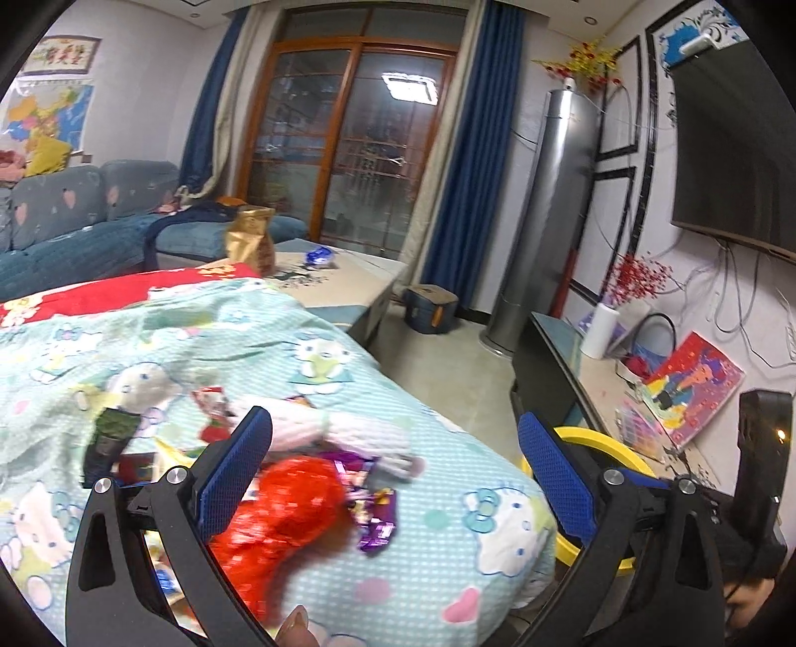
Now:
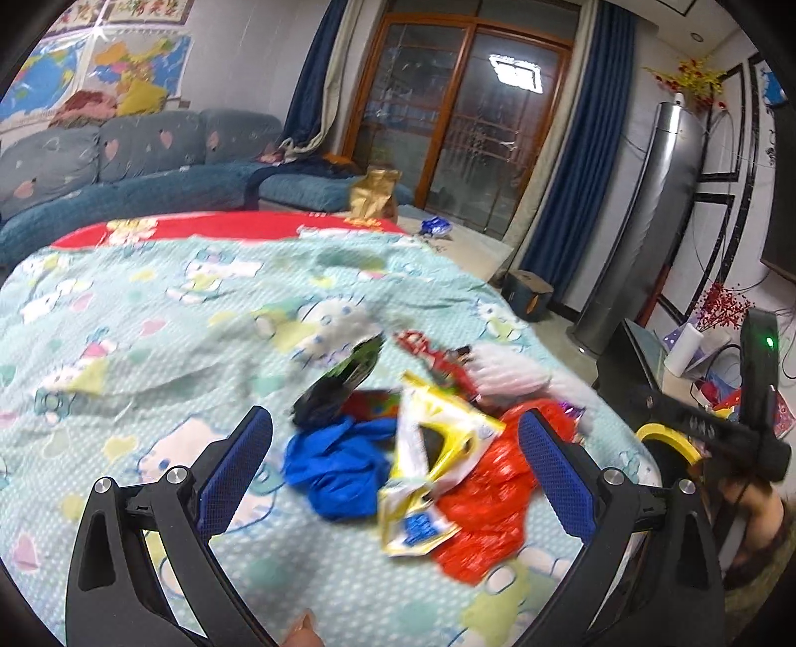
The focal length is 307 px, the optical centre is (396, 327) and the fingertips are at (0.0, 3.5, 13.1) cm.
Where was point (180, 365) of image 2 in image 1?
[26, 439]
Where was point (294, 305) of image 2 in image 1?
[101, 378]
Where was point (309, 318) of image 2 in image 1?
[114, 389]
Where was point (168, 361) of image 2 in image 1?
[20, 436]
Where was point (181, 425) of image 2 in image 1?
[32, 488]
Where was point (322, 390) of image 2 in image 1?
[90, 458]
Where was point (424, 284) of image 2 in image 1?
[234, 333]
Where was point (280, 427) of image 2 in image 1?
[78, 488]
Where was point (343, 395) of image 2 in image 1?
[108, 461]
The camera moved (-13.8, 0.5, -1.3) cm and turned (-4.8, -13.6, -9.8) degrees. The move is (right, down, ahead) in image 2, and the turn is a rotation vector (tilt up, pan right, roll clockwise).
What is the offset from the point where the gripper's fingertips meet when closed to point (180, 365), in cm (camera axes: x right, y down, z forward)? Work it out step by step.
In image 1: (26, 439)
Lens distortion: too large to triangulate
Estimated depth ≈ 17.3 cm
Right of the camera ≈ -15.0 cm
Down from the camera ≈ 2.7 cm
Offset = (right, down, depth) - fingertips = (-15.0, 2.7, 17.3) - (0.0, 3.5, 13.1) = (-15.0, -0.8, 4.2) cm
Between the fingers? no
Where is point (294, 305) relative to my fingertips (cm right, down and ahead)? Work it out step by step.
In image 1: (101, 378)
Lens distortion: too large to triangulate
Estimated depth ≈ 25.8 cm
Right of the camera ≈ -9.0 cm
Down from the camera ≈ -1.9 cm
Offset = (right, down, depth) - fingertips = (-9.0, -1.9, 25.8) - (0.0, 3.5, 13.1) = (-9.0, -5.4, 12.7) cm
Between the fingers? no
